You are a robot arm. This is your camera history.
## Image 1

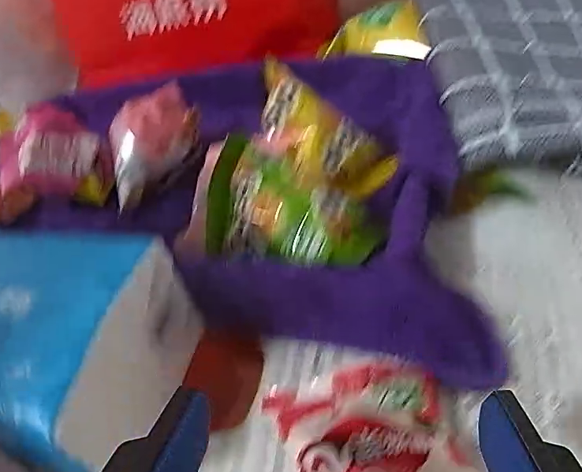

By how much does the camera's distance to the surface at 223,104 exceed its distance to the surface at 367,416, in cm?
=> 21.8 centimetres
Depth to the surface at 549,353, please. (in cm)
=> 16.6 centimetres
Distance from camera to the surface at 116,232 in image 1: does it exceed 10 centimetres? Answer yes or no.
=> yes
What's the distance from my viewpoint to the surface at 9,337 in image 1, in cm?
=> 15.3 centimetres
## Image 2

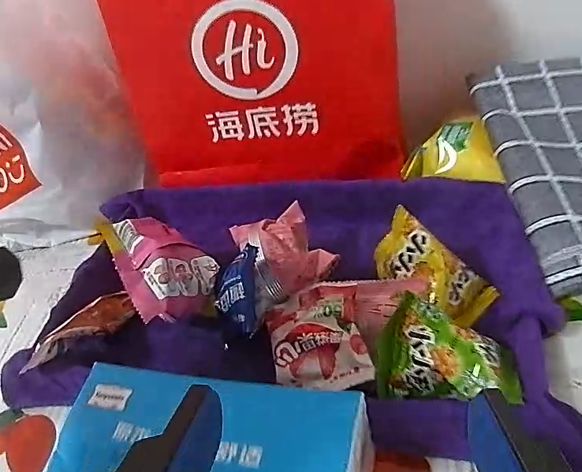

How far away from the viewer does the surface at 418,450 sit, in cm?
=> 23.2 centimetres
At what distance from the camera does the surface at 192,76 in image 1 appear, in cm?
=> 36.7 centimetres
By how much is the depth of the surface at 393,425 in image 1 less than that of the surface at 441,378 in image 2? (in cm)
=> 8.6 centimetres
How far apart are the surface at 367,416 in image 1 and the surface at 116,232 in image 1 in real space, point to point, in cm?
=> 19.6 centimetres
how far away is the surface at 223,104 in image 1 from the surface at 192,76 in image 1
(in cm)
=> 3.6 centimetres
